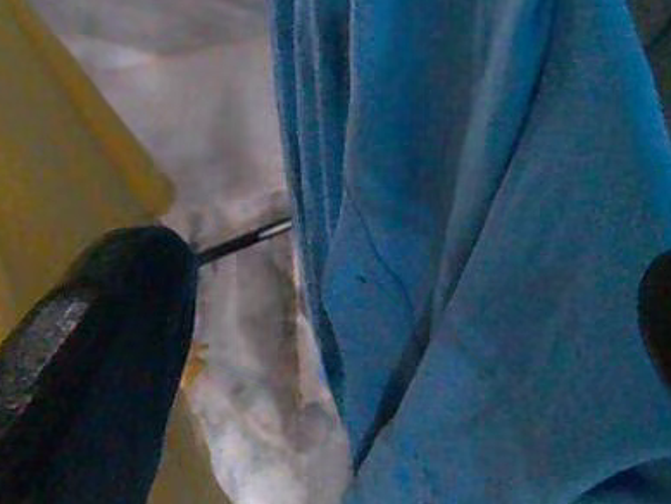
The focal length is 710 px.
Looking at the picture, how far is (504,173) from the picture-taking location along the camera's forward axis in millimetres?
171

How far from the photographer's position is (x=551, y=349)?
0.16 meters

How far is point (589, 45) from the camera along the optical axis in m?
0.13

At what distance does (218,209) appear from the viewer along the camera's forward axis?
100.8 cm

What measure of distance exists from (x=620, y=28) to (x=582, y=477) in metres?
0.10

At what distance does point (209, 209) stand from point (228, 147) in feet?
0.36

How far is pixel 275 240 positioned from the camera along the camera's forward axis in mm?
972

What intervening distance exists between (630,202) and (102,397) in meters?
0.10

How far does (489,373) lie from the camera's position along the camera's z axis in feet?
0.60

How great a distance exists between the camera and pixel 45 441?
6.3cm

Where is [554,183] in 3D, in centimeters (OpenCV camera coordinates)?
(4.8, -1.5, 15.0)

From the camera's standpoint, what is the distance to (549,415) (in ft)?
0.53

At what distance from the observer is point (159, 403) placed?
0.295 ft

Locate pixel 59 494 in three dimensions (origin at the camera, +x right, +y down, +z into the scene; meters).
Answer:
(-0.024, 0.021, 0.065)

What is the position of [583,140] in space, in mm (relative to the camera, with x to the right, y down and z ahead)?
(50, -23, 139)

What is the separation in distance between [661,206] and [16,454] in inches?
4.41

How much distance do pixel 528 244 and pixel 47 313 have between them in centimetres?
11.4

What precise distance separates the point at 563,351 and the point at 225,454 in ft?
2.33
